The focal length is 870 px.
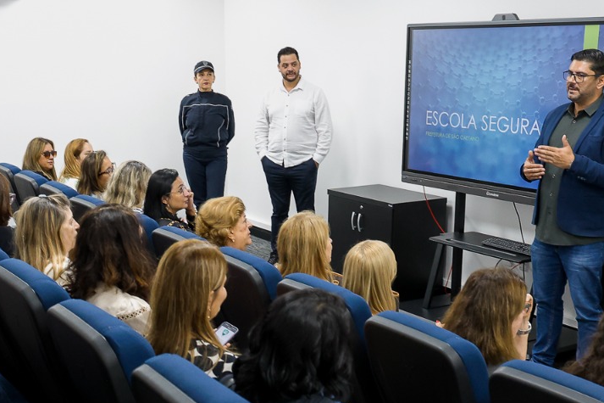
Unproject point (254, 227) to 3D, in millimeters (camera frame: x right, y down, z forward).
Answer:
(-472, 262, 8523)

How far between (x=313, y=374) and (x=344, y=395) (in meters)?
0.10

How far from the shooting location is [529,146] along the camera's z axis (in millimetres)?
5405

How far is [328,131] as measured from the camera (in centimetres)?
717

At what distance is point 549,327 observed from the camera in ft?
15.6

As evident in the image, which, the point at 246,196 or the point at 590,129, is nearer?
the point at 590,129

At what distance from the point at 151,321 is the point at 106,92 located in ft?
21.4

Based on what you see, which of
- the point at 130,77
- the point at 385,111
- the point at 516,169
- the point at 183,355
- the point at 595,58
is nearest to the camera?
the point at 183,355

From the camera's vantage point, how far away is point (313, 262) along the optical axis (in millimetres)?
3465

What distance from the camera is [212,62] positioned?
365 inches

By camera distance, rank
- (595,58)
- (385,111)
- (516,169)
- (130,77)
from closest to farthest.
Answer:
(595,58) < (516,169) < (385,111) < (130,77)

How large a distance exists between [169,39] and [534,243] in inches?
203

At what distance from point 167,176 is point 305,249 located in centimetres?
145

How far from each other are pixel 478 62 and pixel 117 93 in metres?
4.20

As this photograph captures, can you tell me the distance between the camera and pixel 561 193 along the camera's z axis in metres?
4.59

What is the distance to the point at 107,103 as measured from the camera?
865 centimetres

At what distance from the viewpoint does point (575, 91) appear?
4542mm

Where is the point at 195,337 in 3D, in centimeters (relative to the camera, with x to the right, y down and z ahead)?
(-30, 38, 239)

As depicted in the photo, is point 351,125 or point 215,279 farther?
point 351,125

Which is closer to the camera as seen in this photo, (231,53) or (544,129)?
(544,129)

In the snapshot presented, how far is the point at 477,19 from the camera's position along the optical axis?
6238mm

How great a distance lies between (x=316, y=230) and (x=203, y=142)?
4.68 metres

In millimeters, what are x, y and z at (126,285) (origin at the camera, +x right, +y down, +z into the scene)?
(-595, 283, 2892)
